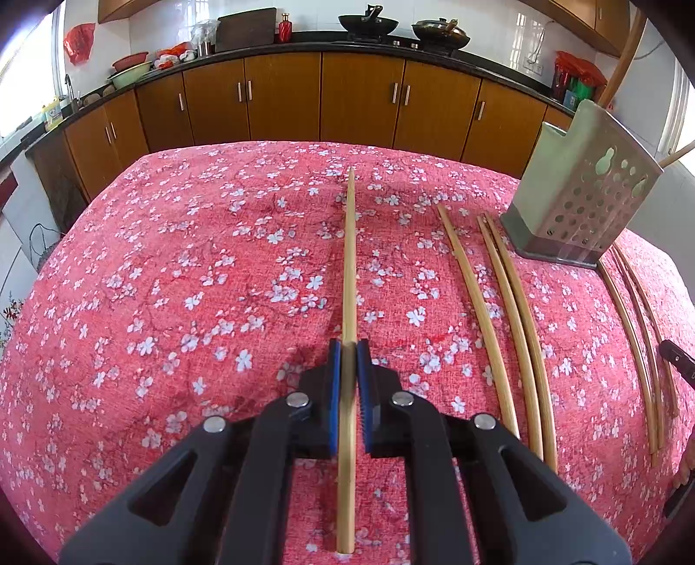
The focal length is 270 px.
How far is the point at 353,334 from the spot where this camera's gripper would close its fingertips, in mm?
11

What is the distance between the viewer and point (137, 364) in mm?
109

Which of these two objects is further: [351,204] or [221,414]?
[351,204]

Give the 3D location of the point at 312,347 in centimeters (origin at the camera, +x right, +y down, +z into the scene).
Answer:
(-1.6, 3.1, 12.8)

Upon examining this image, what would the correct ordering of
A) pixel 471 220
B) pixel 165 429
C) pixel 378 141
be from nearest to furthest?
pixel 165 429 → pixel 471 220 → pixel 378 141

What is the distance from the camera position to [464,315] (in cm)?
14.6

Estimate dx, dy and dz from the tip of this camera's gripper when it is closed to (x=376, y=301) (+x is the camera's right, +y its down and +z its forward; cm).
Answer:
(1.8, -2.5, 1.7)

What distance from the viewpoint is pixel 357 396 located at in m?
0.114

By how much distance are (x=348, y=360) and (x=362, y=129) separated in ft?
4.315

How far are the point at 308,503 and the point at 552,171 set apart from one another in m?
0.246

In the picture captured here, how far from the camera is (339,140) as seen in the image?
1220 mm

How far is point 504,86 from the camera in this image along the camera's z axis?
0.847 meters

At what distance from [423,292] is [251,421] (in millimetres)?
118

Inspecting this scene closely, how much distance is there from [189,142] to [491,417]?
5.649ft

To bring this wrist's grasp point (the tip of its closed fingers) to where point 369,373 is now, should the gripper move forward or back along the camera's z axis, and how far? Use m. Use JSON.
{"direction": "back", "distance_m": 0.038}

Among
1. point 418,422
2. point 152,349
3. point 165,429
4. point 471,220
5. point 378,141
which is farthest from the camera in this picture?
point 378,141

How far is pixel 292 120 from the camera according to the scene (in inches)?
44.74

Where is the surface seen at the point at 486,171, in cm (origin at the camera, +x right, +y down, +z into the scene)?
(17.4, -13.9, 27.6)

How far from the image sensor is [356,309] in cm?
14.4

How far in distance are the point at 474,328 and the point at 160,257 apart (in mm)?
212

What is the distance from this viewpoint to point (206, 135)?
1179 mm

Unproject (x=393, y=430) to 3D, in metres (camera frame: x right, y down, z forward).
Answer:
(0.014, 0.043, 0.070)

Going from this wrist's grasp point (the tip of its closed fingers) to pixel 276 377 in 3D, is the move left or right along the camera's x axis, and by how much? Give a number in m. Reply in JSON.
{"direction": "left", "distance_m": 0.032}

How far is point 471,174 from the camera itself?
10.43 inches

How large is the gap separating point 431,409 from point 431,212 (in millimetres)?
173

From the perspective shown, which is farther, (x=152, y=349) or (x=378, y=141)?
(x=378, y=141)

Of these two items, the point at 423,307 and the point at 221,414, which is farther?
the point at 423,307
